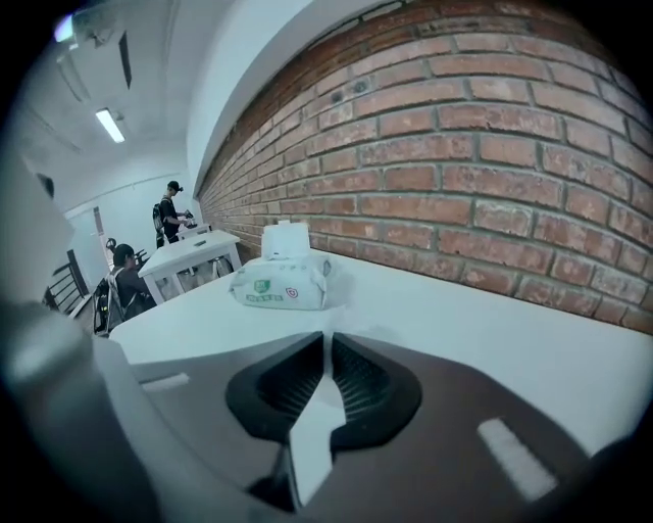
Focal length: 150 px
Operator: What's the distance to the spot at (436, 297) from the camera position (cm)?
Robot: About 23.3 cm
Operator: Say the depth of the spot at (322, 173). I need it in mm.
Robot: About 390 mm
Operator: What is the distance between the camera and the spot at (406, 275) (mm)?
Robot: About 310 mm
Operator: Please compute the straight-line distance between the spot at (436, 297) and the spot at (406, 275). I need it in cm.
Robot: About 8.5 cm
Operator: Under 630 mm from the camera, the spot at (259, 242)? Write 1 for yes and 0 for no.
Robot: 0
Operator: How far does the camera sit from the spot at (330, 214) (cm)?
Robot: About 42.2 cm
